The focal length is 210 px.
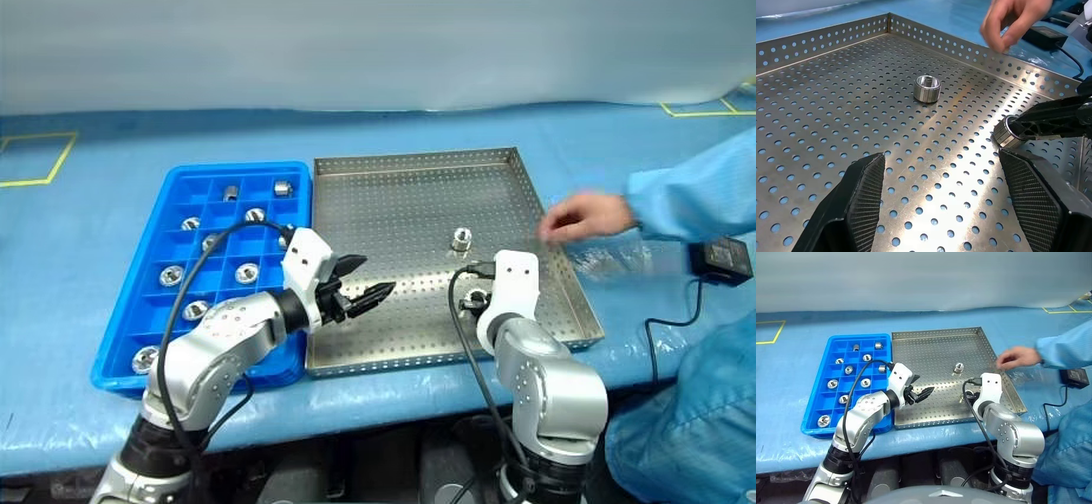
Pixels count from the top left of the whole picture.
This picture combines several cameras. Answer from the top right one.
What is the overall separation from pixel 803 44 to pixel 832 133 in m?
0.18

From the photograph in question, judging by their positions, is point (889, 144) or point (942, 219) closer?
point (942, 219)

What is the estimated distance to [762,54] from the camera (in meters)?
0.29

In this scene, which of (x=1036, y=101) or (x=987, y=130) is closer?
(x=987, y=130)

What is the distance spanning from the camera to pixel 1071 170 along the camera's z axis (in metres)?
0.23

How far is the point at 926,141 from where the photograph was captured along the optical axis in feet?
0.75

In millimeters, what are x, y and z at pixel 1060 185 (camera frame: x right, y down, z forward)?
(44, 19, 67)

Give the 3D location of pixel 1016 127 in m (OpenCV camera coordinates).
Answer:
(0.098, 0.002, 0.225)

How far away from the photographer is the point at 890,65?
1.135ft

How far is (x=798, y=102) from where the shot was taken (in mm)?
259

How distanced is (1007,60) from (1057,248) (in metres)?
0.33

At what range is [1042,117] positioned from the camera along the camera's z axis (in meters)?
0.20

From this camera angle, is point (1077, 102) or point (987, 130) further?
point (987, 130)

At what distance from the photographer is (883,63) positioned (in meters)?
0.35

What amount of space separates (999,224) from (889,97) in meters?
0.20

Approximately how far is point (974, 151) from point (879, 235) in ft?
0.41

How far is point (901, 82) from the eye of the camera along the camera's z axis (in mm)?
313

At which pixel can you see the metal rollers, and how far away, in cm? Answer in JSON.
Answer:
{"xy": [927, 88], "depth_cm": 26.4}
